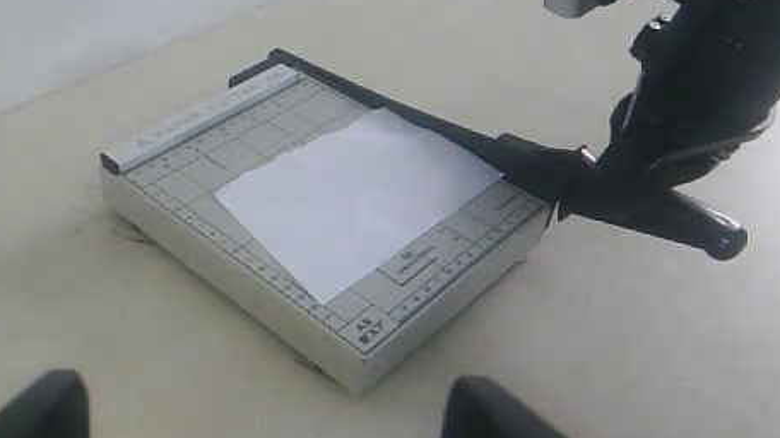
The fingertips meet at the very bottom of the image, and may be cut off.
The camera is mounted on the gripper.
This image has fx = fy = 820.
> How far must the jaws travel forward to reach the level of the paper at (339, 202)?
14.9 inches along the approach axis.
> Camera view: the paper at (339, 202) left or right of the gripper?
I'm going with right.
